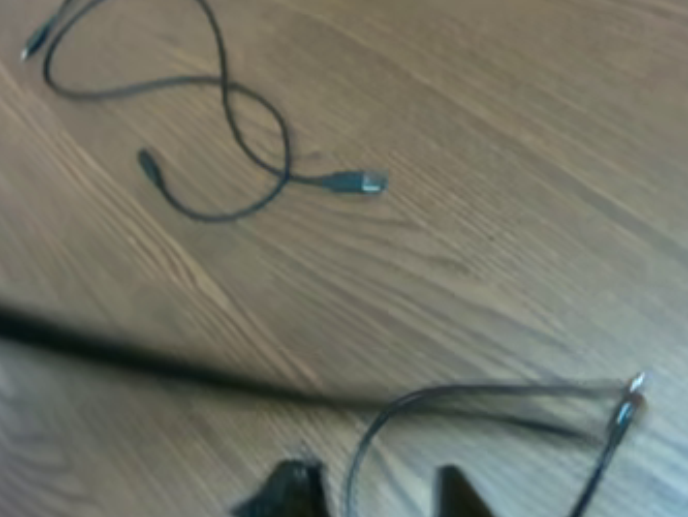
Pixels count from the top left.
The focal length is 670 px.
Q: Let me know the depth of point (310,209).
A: 489 millimetres.
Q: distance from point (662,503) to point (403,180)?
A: 258 millimetres.
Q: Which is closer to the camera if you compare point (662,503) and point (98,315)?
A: Point (662,503).
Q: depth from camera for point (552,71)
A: 468 millimetres.
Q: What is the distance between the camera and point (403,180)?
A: 474 millimetres.
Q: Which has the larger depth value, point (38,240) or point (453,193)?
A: Point (38,240).
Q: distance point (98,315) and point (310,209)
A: 180 millimetres.
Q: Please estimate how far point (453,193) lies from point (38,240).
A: 340 millimetres.
